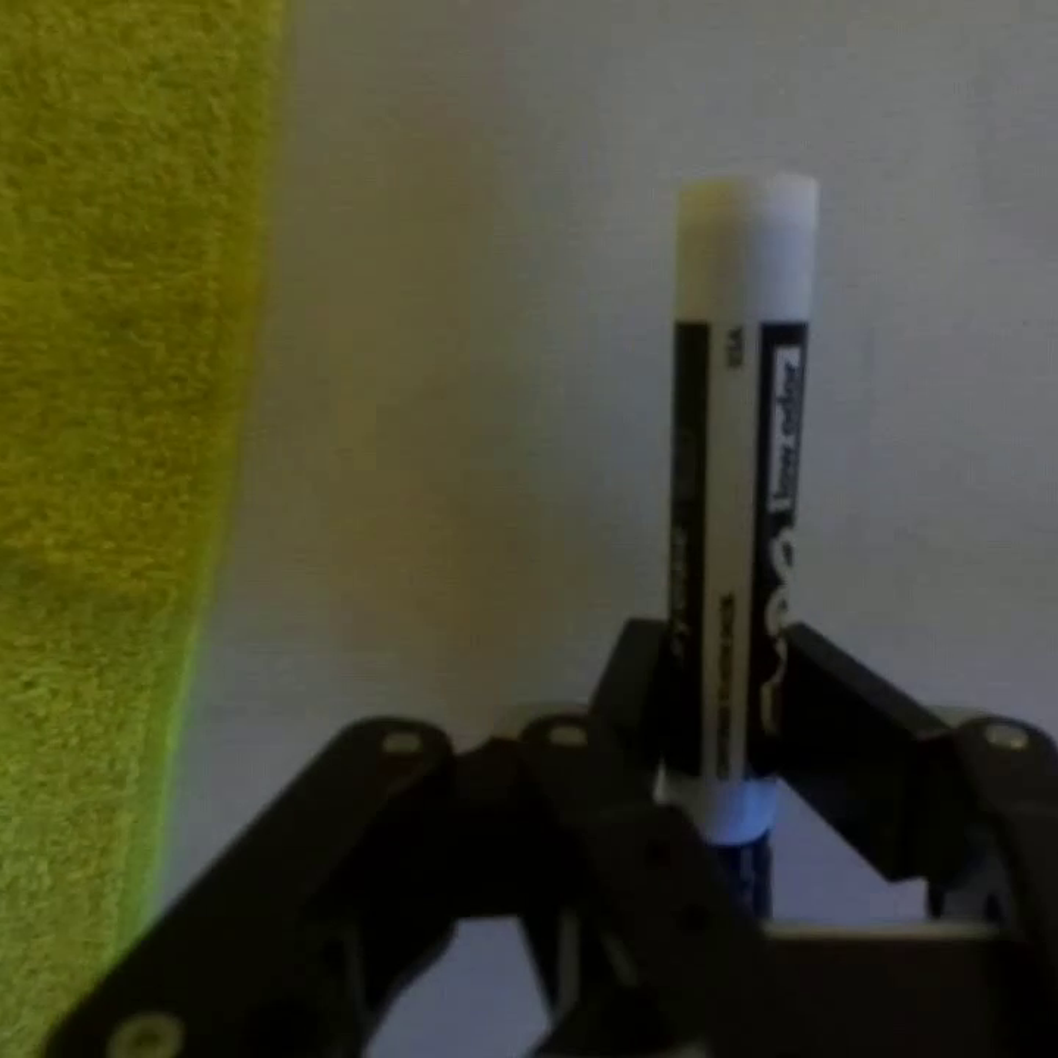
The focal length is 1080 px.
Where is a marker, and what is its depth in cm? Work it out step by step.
Location: (748, 218)
Edges: (671, 540), (791, 546)
Size in pixels = √((791 − 671)² + (546 − 540)²) = 120 px
Real size ≈ 1.6 cm
Distance = focal length × real size / size in pixels = 1080 × 1.6 / 120 = 14.4 cm
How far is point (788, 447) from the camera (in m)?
0.14
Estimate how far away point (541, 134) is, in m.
0.17
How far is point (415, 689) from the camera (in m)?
0.20
